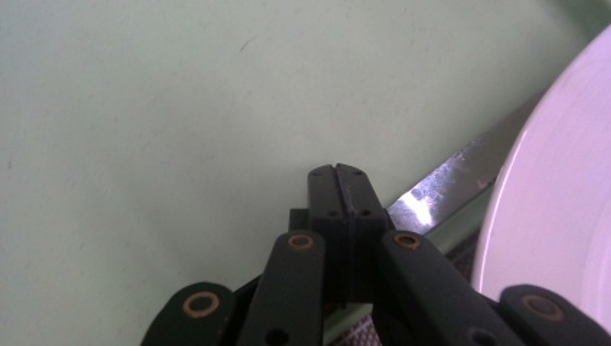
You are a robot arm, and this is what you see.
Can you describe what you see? My black gripper, with its jaws closed, is over a pale green surface next to a shiny strip, with part of a pale pinkish, round-edged object on the right.
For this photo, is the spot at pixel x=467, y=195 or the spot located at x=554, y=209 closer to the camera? The spot located at x=554, y=209.
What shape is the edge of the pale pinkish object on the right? Smoothly curved, like an arc
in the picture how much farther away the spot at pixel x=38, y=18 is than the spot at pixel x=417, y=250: 6.7cm.
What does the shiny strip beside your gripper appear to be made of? Metal
